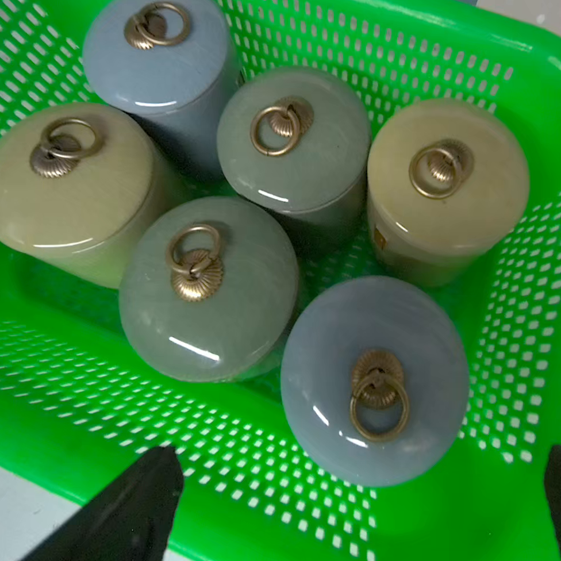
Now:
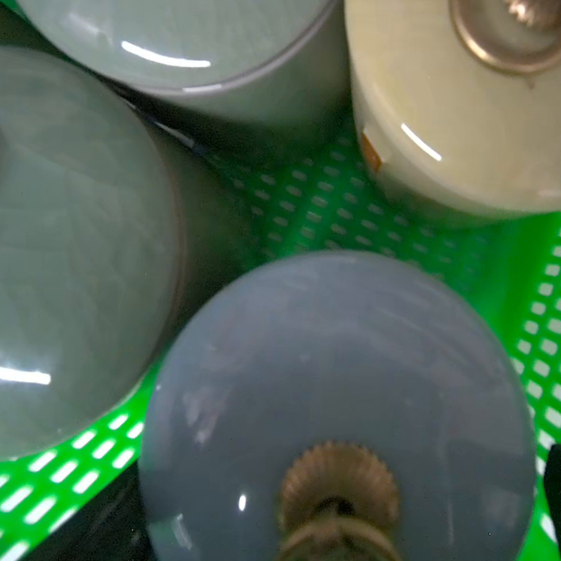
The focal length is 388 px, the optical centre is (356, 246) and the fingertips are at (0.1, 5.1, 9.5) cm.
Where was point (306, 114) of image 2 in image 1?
[342, 225]
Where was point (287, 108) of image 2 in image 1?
[335, 221]
